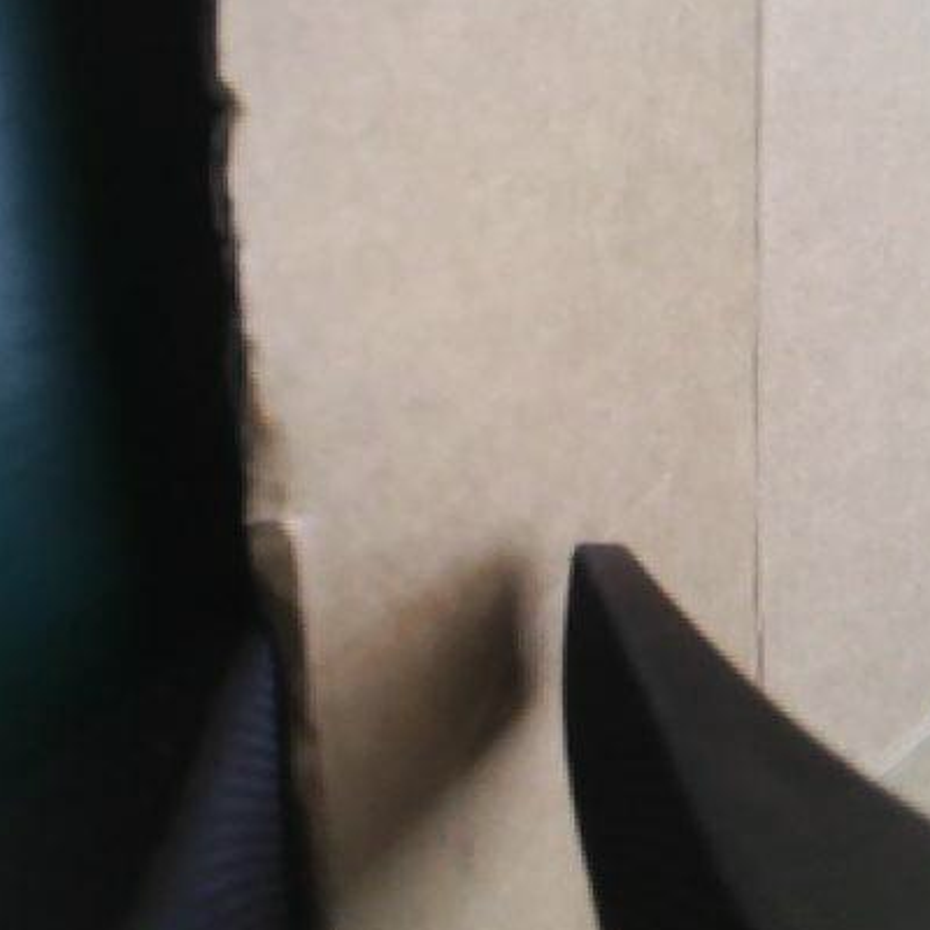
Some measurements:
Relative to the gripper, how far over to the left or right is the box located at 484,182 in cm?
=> 0.5 to the right
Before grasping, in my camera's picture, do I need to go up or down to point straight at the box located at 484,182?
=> up
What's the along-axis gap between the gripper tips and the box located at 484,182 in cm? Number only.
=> 2.1
